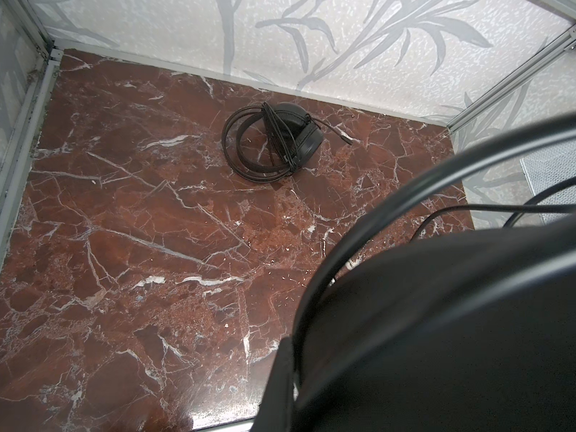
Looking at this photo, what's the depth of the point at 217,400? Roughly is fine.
approx. 17 in

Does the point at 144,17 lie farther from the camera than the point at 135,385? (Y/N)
Y

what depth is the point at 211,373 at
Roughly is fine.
approx. 18 in

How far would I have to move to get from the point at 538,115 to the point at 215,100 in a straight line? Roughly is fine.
approx. 35 in

